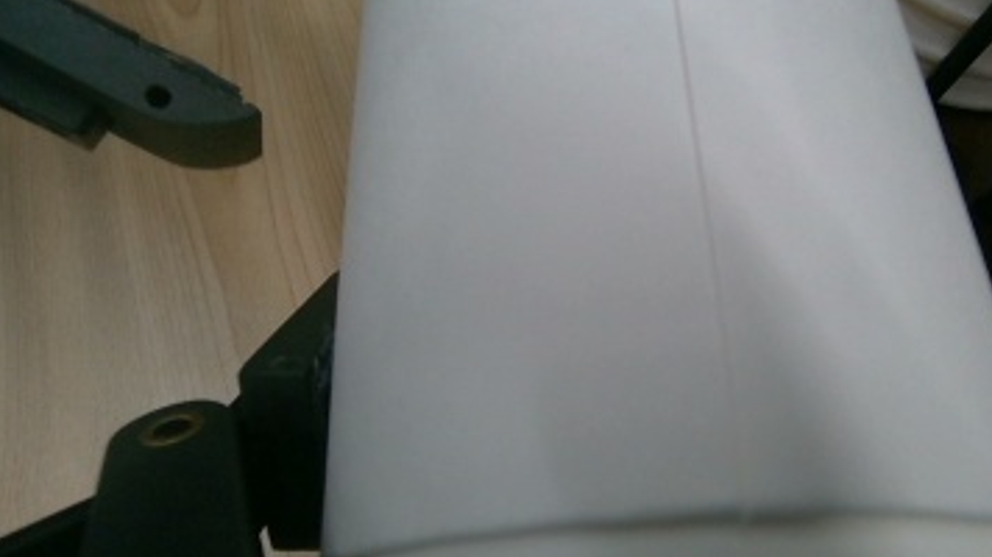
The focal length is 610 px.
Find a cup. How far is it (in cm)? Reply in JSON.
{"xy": [675, 243], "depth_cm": 5.9}
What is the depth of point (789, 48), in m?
0.069
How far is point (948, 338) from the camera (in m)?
0.061
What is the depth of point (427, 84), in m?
0.071
